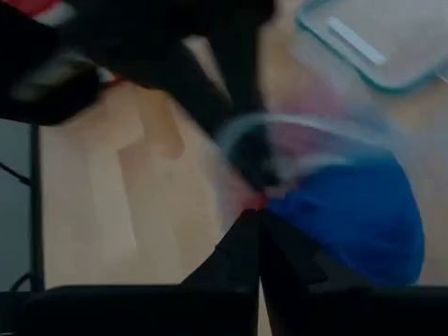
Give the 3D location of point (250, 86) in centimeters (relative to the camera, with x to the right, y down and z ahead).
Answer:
(0.9, -2.8, 10.5)

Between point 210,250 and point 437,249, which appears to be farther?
point 210,250

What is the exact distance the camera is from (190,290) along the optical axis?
35 millimetres

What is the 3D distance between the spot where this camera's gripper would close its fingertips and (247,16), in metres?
0.080

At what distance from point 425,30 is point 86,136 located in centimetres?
42.0

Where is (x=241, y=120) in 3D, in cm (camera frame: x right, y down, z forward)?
(0.6, -1.6, 10.1)

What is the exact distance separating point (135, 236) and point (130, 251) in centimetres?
1.6

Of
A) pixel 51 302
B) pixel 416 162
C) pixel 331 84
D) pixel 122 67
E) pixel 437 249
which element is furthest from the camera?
pixel 331 84

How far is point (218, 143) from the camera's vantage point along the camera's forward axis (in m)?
0.105

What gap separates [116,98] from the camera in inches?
16.97

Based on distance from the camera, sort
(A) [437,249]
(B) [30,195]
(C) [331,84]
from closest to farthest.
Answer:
(A) [437,249] < (C) [331,84] < (B) [30,195]

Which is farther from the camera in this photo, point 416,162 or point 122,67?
point 416,162

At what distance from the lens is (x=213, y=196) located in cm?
30.7

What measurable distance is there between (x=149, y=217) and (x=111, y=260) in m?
0.057

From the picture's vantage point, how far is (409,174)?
0.252 metres

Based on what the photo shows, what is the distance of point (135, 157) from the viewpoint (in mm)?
367

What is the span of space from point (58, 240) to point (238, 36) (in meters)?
0.335

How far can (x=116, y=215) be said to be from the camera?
0.336 meters

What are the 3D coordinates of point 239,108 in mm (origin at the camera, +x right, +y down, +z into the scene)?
(5, -20, 100)

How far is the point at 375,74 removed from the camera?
0.995ft

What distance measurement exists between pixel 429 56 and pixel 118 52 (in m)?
0.311

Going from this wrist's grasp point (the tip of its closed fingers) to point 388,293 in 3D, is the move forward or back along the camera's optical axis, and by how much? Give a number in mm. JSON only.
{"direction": "back", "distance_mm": 74}

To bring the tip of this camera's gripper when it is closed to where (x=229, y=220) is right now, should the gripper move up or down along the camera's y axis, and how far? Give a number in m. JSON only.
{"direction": "down", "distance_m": 0.031}

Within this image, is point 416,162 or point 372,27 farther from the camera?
point 372,27

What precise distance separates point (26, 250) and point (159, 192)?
0.177m

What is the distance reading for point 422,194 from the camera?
0.242 metres

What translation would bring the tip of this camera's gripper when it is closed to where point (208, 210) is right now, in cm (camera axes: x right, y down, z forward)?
(-2.8, 2.3, 19.3)
